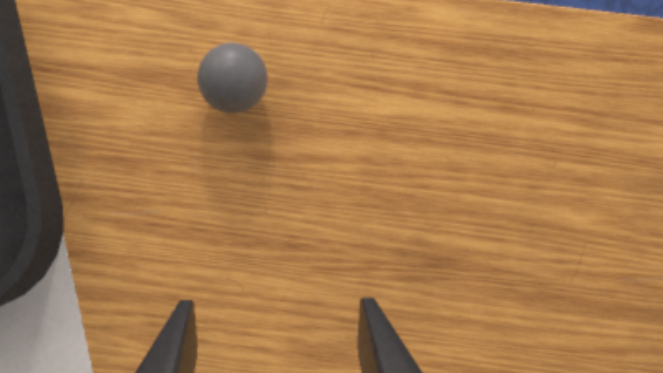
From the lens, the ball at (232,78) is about 333 mm away.
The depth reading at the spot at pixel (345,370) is 361 mm.
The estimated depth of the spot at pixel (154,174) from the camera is 366 mm.
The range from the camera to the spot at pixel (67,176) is 362 mm.
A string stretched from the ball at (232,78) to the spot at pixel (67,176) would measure 127 mm.
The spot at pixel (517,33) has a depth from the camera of 391 mm.
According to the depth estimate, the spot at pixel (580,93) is 389 mm from the camera.
